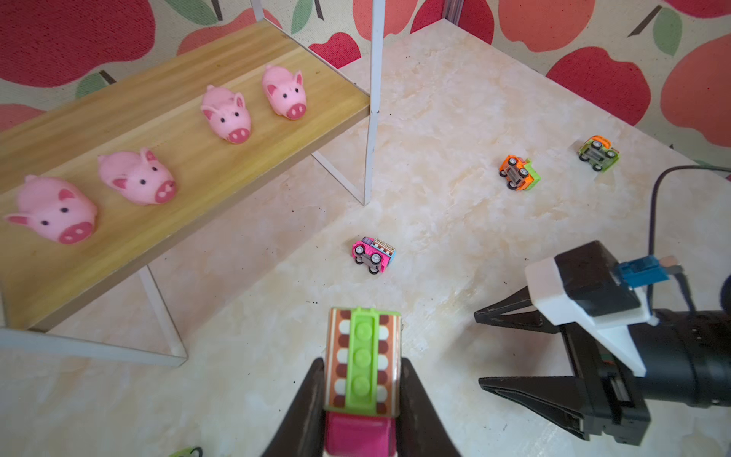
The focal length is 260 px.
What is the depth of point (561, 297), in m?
0.156
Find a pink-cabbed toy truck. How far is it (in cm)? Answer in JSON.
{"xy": [371, 251], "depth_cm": 31.4}
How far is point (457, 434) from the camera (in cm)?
25.0
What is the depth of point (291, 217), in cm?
37.0
